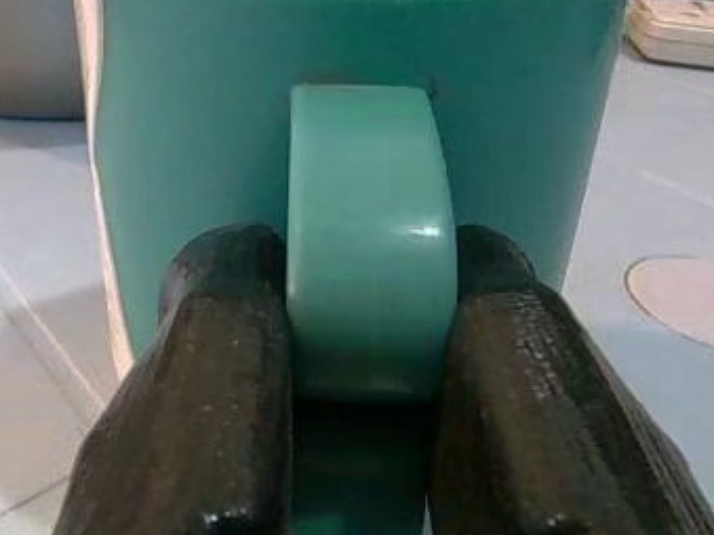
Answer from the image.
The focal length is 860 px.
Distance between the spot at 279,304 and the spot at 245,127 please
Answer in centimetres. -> about 3.2 cm
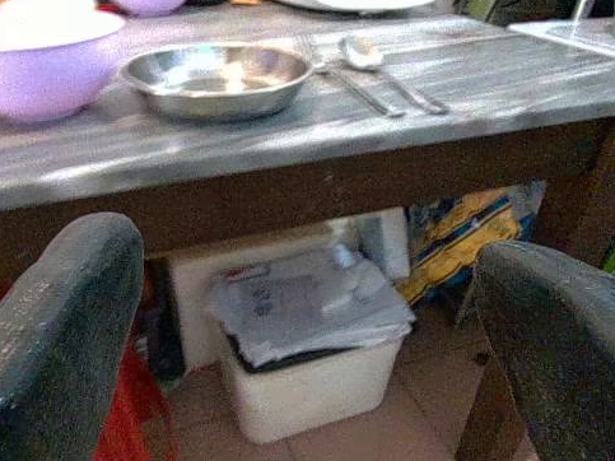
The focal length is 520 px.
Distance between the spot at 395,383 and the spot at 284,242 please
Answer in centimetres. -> about 39.2 cm
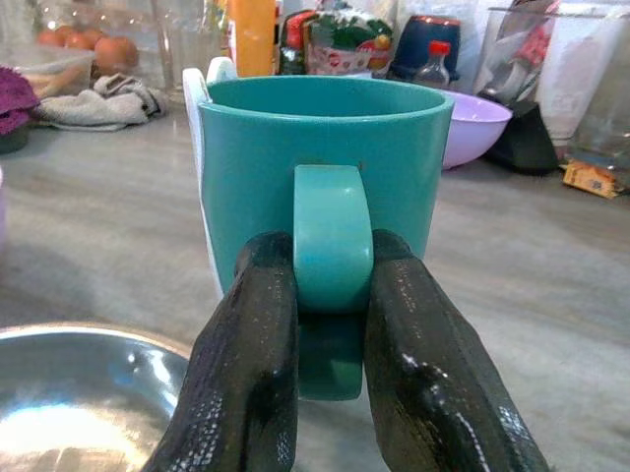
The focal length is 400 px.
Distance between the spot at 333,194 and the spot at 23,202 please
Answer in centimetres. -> about 29.8 cm
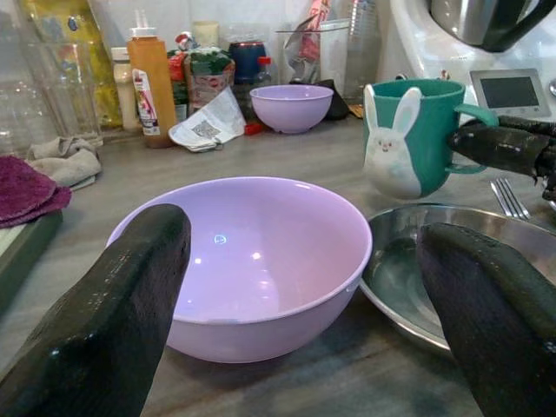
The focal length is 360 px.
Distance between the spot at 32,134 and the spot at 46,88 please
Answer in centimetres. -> about 8.2 cm
